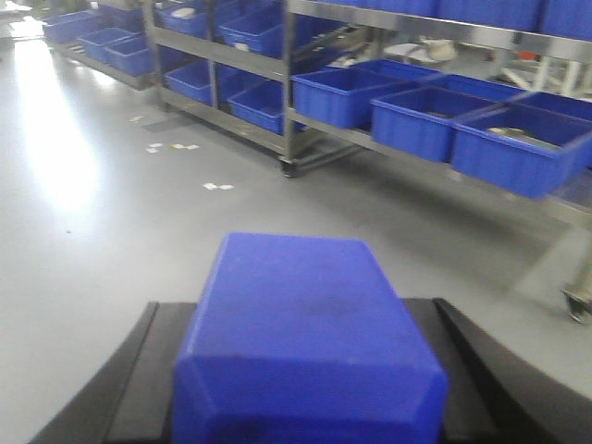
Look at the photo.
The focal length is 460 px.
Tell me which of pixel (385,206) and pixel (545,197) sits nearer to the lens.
pixel (545,197)
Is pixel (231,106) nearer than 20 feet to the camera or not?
yes
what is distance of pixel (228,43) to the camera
about 8.2 feet
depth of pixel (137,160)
about 8.3 feet
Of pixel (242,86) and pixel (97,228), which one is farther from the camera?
pixel (242,86)
